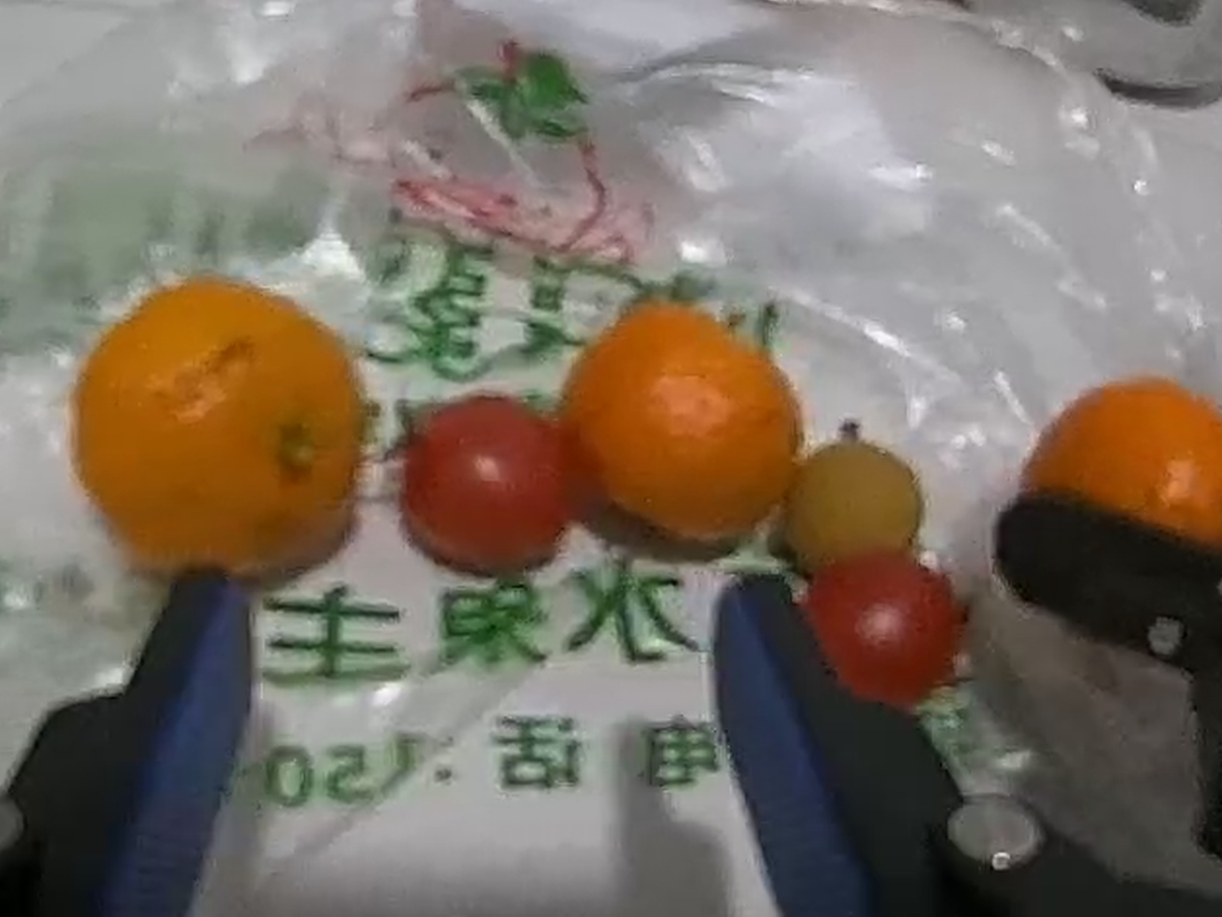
### Which way, right or left, should the view swing so the shot moves off the large orange at <215, 413> and onto the small red tomato at <485, 466>?
right

### Which side of the large orange at <215, 413>, left or right from the camera's view, can a gripper come in from sideways with no risk of bumping the small yellow-brown round fruit at <853, 503>?
left

### From the camera's view, does putting your hand on the left side of the small red tomato at <485, 466> and pushing move the small red tomato at <485, 466> toward the small yellow-brown round fruit at <853, 503>?
yes

